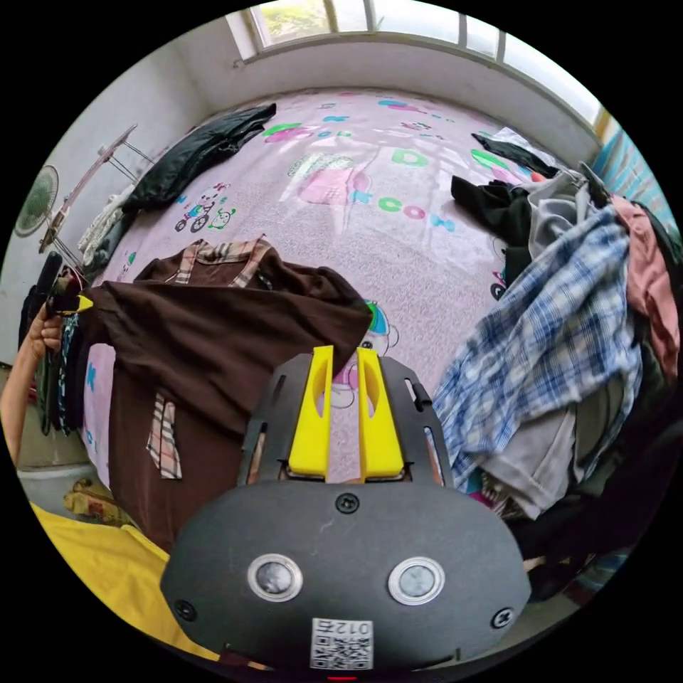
Q1. Report the depth value at the point at (x=489, y=459).
A. 20 centimetres
B. 8 centimetres
C. 12 centimetres
A1. A. 20 centimetres

Q2. need distance the point at (x=348, y=468) to the point at (x=196, y=291)
A. 38 centimetres
B. 69 centimetres
A2. A. 38 centimetres

Q3. distance from camera to the point at (x=171, y=422)?
A. 25 centimetres
B. 14 centimetres
C. 44 centimetres
D. 8 centimetres
A3. A. 25 centimetres

Q4. Which is nearer in depth, the point at (x=260, y=372) or the point at (x=347, y=252)?
A. the point at (x=347, y=252)
B. the point at (x=260, y=372)
A4. B. the point at (x=260, y=372)

Q5. Quick check: how far is the point at (x=489, y=459) from the point at (x=444, y=199)?
A. 89 centimetres
B. 48 centimetres
A5. B. 48 centimetres

Q6. Distance from camera: which is greater, the point at (x=348, y=468) or the point at (x=444, y=199)?
A. the point at (x=444, y=199)
B. the point at (x=348, y=468)
A6. A. the point at (x=444, y=199)

